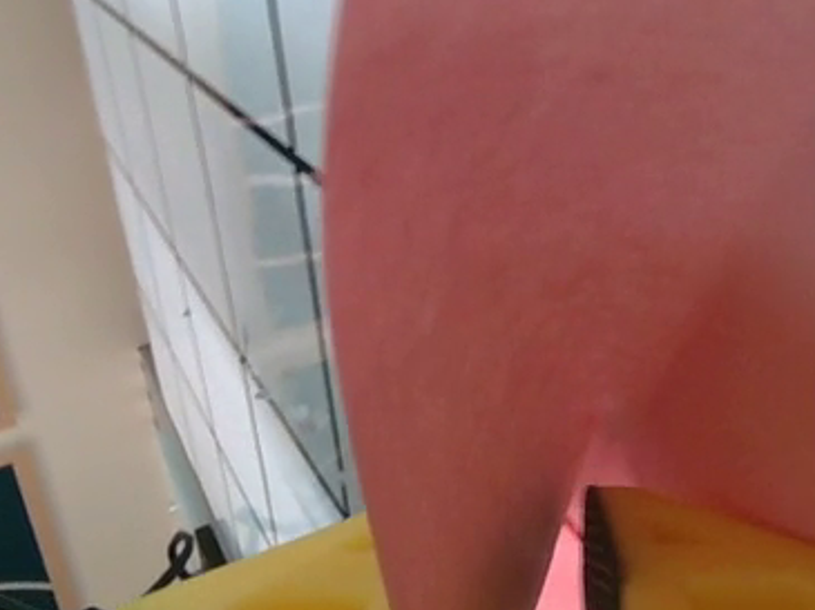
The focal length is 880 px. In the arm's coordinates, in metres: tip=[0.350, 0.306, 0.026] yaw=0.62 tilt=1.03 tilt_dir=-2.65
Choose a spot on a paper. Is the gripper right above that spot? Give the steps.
Paper: at (800, 68)
Going straight down, the gripper lands at: (527, 536)
Gap right in the image ≈ 0.021 m
Gap up in the image ≈ 0.052 m
Image right, in the arm's axes = (cos(yaw), sin(yaw)) = (cos(0.62), sin(0.62)) = (0.814, 0.581)
Image up, in the arm's axes = (-sin(yaw), cos(yaw)) = (-0.581, 0.814)
Move = gap right × image right + gap up × image up = 0.021 × (0.814, 0.581) + 0.052 × (-0.581, 0.814) = (-0.013, 0.055) m
Target = tip + move = (0.350, 0.306) + (-0.013, 0.055) = (0.337, 0.361) m
Distance to move = √((-0.013)² + 0.055²) = 0.057 m
Lined up (within 0.02 m)? 0.057 ≥ 0.02, so no
